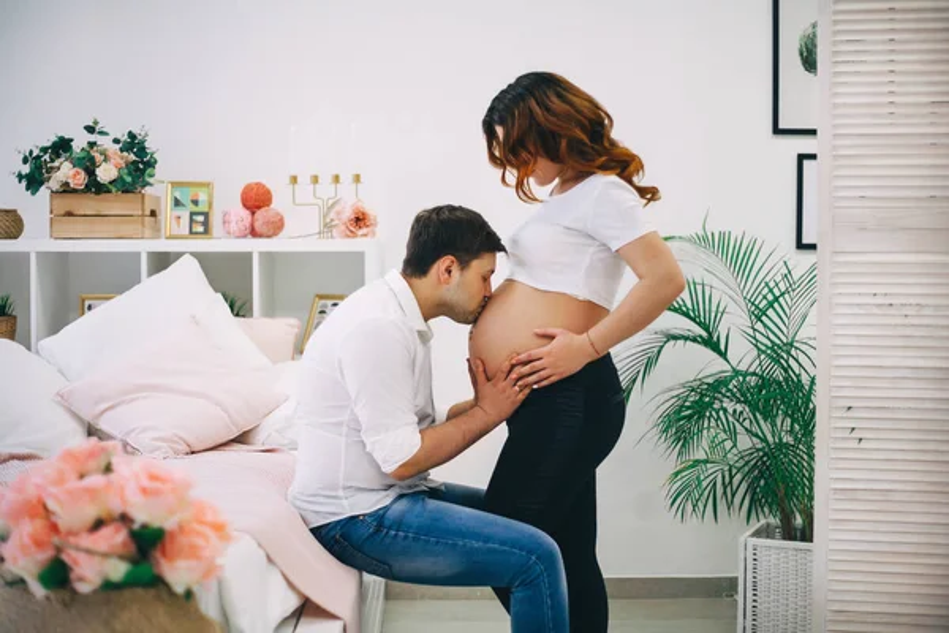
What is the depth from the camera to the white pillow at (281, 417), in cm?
255.1
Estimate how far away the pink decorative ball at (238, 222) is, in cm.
296.7
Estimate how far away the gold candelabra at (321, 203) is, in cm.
308.4
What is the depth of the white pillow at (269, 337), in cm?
290.6
